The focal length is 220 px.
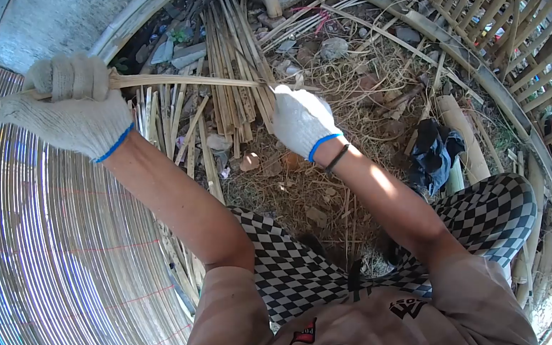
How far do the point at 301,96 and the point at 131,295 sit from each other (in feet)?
2.42

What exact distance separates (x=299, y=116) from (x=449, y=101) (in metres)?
0.59

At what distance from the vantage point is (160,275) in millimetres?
651

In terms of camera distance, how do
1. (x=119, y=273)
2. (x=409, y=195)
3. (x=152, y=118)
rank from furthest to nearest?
(x=152, y=118)
(x=119, y=273)
(x=409, y=195)

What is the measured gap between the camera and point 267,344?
228 mm

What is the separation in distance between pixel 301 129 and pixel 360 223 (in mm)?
471

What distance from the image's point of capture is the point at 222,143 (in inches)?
30.47

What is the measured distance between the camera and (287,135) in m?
0.32

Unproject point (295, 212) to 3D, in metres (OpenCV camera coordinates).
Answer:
(0.064, 0.133, 0.712)

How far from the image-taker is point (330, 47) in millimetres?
690

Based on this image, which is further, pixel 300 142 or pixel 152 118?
pixel 152 118

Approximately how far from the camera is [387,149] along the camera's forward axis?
639 mm

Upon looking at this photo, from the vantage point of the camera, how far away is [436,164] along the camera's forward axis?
482mm

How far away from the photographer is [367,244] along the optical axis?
630 mm

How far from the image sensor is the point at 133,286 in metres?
0.53

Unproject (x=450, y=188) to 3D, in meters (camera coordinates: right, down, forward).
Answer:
(0.541, 0.050, 0.522)

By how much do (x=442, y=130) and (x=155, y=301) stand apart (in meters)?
1.02

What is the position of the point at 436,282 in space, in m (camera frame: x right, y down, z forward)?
(0.202, 0.141, 0.195)

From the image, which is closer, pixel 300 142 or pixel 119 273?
pixel 300 142

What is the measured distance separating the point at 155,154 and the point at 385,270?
716 millimetres

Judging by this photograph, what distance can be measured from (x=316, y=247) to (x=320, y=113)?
50.0 cm

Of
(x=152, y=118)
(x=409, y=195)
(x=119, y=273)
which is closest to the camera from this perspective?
(x=409, y=195)
